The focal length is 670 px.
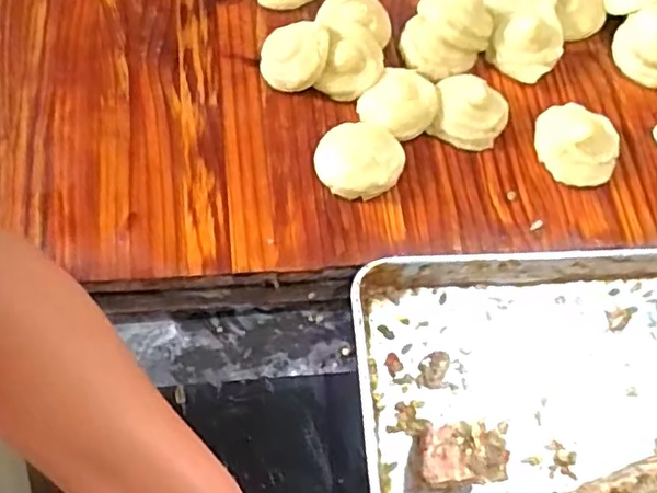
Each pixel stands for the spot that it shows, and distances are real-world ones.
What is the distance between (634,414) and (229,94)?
1.655ft

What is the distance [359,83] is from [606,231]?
28.7 cm

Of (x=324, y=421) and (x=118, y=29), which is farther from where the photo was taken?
(x=118, y=29)

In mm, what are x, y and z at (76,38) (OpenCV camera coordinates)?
(-275, -224, 724)

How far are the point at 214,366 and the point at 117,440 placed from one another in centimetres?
33.5

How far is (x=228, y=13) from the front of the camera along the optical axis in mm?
762

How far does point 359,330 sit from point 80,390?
1.113ft

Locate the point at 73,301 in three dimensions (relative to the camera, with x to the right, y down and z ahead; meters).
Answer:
(-0.125, 0.027, 0.321)

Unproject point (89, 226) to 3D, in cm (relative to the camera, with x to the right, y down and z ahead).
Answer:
(-23.0, -1.9, 62.9)

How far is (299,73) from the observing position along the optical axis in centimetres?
69.6

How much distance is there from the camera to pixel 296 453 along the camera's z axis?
0.592 m

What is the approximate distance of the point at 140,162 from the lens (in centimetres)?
66.2

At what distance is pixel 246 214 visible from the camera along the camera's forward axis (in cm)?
64.4

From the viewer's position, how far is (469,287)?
0.667 metres

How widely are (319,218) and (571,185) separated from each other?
0.257m

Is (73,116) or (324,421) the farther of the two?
(73,116)

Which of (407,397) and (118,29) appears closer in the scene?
(407,397)

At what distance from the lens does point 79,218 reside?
2.069ft

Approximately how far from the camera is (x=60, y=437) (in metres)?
0.305

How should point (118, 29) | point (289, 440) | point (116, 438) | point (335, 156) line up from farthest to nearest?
point (118, 29)
point (335, 156)
point (289, 440)
point (116, 438)

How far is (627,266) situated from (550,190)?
0.345ft

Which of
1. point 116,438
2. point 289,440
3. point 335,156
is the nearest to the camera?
point 116,438

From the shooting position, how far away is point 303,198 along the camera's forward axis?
0.658 m
